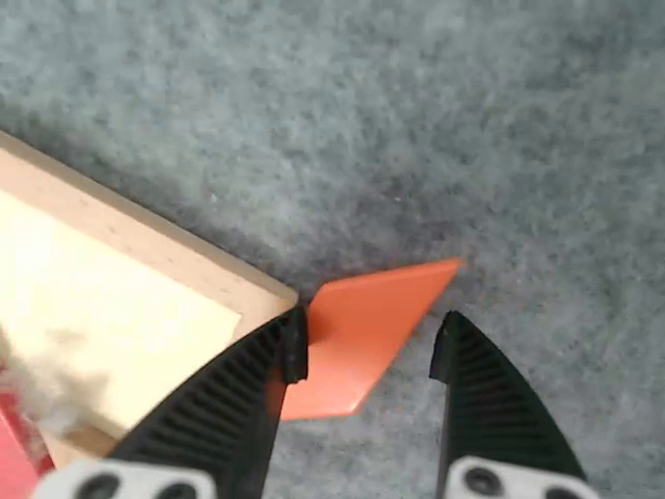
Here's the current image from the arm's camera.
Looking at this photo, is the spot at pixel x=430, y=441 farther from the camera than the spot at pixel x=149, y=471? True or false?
True.

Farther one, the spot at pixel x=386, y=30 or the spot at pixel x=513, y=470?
spot at pixel x=386, y=30

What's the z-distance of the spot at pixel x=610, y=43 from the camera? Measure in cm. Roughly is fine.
11

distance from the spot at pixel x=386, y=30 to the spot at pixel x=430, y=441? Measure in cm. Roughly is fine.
11

